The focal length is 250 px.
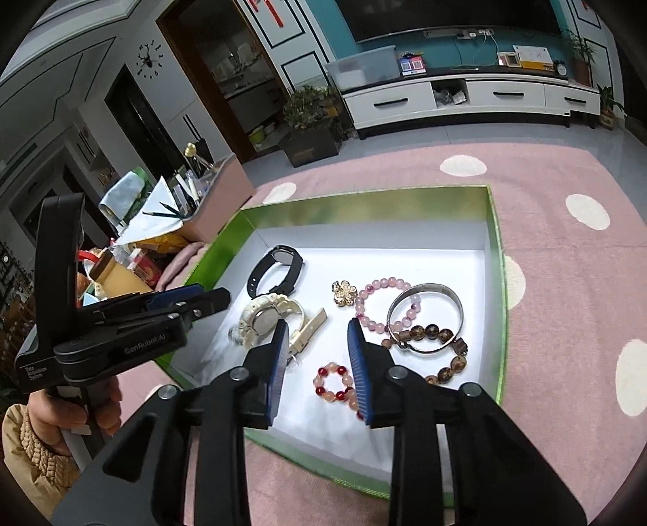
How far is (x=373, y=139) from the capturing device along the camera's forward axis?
5.207ft

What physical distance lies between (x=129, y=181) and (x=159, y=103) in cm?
264.0

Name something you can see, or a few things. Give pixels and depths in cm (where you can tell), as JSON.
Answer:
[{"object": "pink bead bracelet", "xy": [384, 304]}, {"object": "green box", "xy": [495, 227], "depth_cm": 12.8}, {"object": "red-and-peach bead bracelet", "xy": [336, 384]}, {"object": "brown bead bracelet", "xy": [445, 356]}, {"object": "black watch", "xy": [279, 271]}, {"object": "cream watch", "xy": [267, 318], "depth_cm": 22.7}]

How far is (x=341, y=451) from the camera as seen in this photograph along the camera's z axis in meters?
0.139

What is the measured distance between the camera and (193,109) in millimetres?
2055

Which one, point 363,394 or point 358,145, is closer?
point 363,394

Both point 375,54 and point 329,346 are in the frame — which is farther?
point 375,54

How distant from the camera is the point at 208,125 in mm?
2198

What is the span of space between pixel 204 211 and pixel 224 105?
2.541m

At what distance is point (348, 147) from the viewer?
1657 mm

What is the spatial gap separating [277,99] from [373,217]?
12.746 feet

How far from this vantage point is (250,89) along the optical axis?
2.671 metres

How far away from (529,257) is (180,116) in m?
3.139

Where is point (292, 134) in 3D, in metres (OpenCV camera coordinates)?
(-0.202, -0.957, 1.674)

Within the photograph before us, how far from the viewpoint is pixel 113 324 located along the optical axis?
106mm

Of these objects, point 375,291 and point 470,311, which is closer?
point 470,311

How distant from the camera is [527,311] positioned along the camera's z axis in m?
0.147

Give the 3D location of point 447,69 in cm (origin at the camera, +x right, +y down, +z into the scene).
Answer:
(86.0, -130.2, 112.7)
